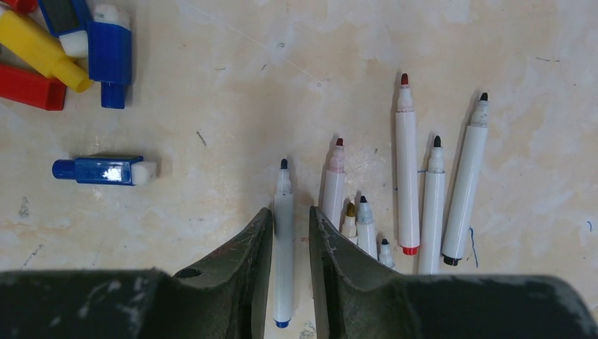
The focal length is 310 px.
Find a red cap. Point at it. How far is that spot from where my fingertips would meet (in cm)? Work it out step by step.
Where the fingertips would meet: at (291, 213), depth ≈ 14.9 cm
Red cap: at (27, 88), depth ≈ 12.2 cm
Ahead = object depth − fingertip depth = 12.2 − 14.9 = -2.7 cm
Right of the fingertips ≈ -10.6 cm
Down from the fingertips ≈ -5.4 cm
Straight-line distance = √(ahead² + right² + down²) = √((-2.7)² + (-10.6)² + (-5.4)²) = 12.2 cm
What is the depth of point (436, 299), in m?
0.032
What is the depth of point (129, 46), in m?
0.128
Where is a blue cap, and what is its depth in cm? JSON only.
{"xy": [63, 169], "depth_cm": 13.1}
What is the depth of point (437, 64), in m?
0.143
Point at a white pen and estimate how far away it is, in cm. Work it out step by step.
Pixel: (474, 143)
Edge pixels: (450, 264), (483, 93)
Apparent size = √((483 − 450)² + (264 − 93)²) = 174 px
Real size ≈ 8.6 cm
Distance from the camera = focal length × real size ÷ apparent size = 310 × 8.6 ÷ 174 = 15.3 cm
